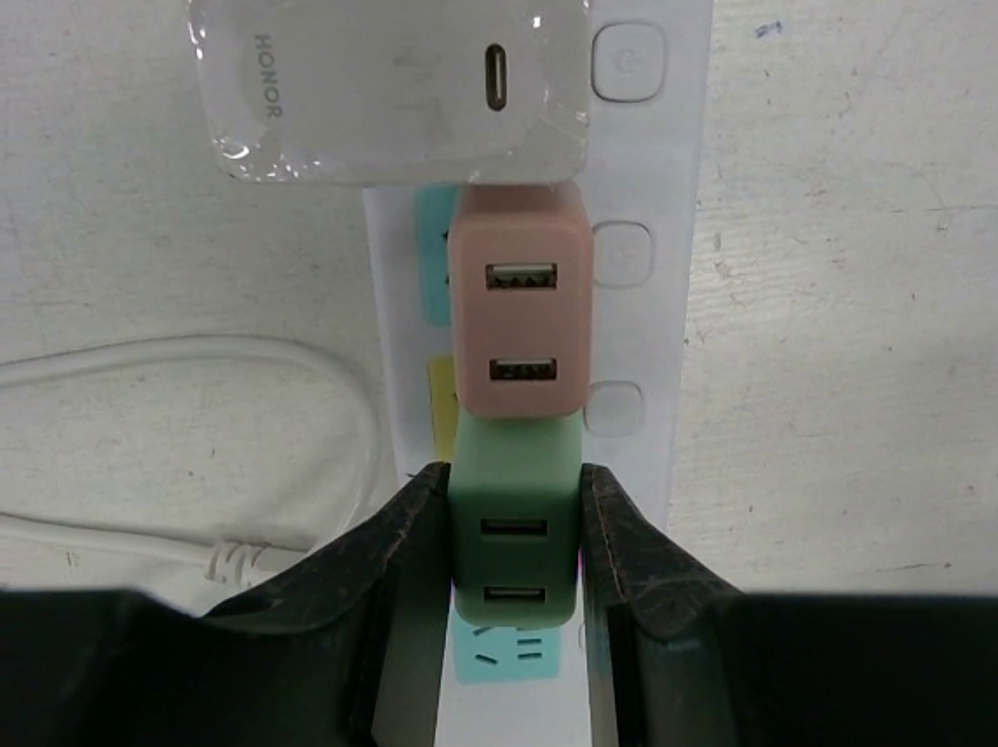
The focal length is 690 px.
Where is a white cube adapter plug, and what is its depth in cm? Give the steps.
Location: (357, 82)
Edges: (201, 81), (589, 81)
Size in pixels = 589 - 201 = 388 px
Physical size ≈ 5.5 cm
Depth = focal length · physical size / size in pixels = 690 · 5.5 / 388 = 9.8 cm
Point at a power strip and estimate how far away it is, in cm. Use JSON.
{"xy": [512, 702], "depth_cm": 23.1}
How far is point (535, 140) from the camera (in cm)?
9.9
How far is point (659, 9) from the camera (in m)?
0.142
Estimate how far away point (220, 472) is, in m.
0.219
